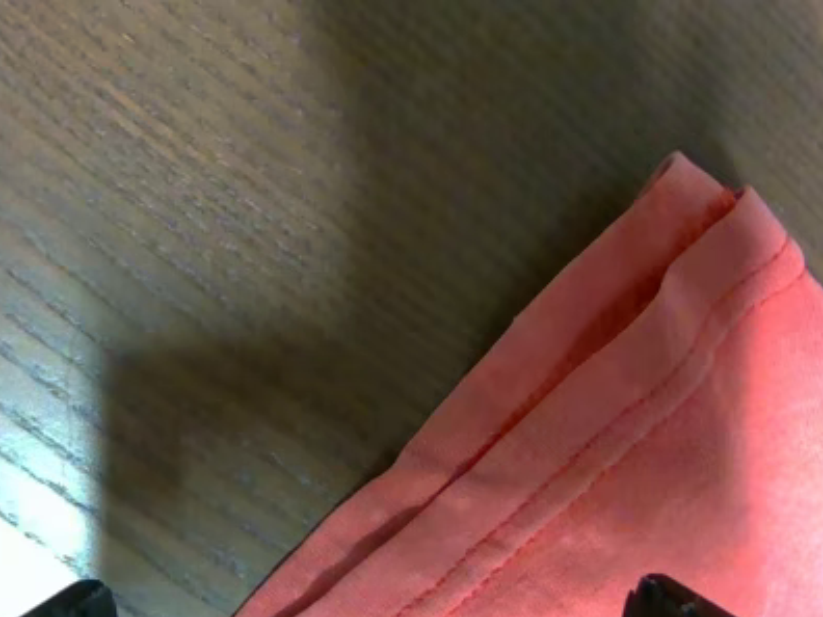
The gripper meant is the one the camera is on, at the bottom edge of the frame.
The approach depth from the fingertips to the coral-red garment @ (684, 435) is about 5.4 cm.
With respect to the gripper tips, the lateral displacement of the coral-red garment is 6.8 cm to the right.
